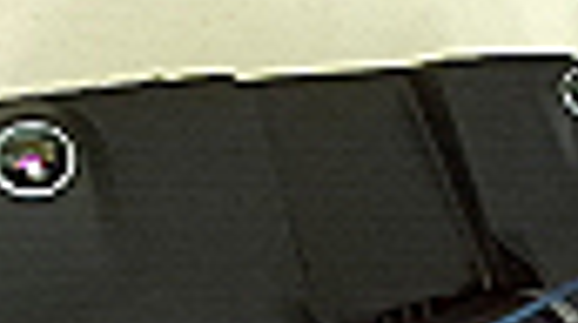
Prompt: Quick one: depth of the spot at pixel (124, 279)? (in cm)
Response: 46.2 cm

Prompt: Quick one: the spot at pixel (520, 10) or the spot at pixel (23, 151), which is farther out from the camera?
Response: The spot at pixel (520, 10)

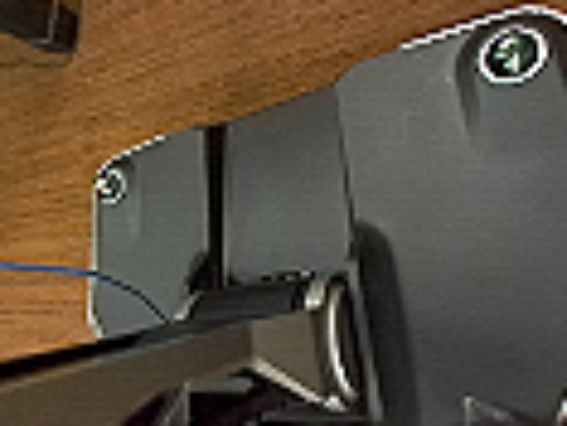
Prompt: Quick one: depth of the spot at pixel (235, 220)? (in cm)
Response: 58.6 cm

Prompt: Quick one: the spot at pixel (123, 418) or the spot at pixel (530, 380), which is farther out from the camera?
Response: The spot at pixel (530, 380)

